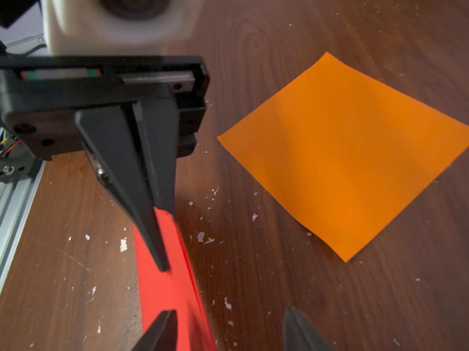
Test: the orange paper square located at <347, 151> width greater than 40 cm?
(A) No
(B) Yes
A
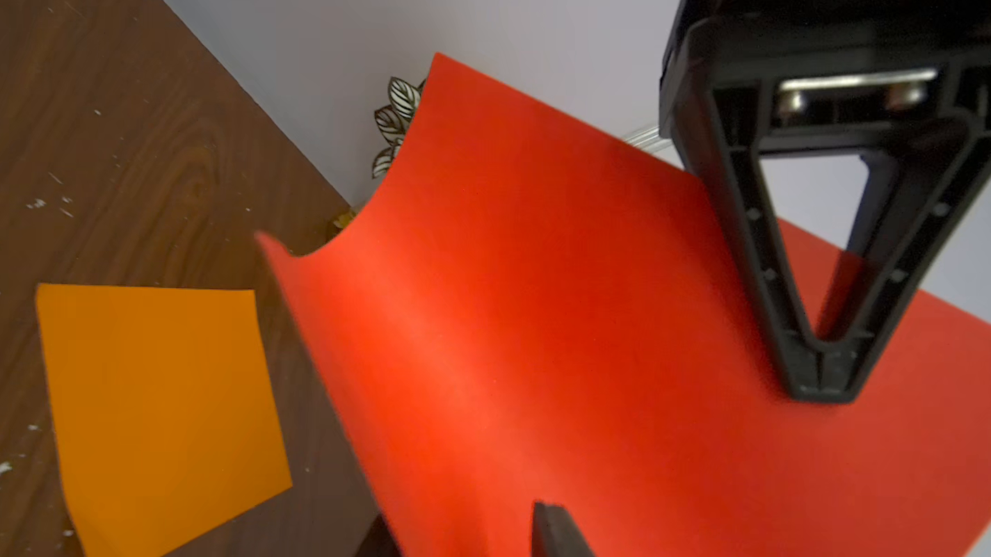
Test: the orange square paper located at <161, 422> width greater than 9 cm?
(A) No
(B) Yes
B
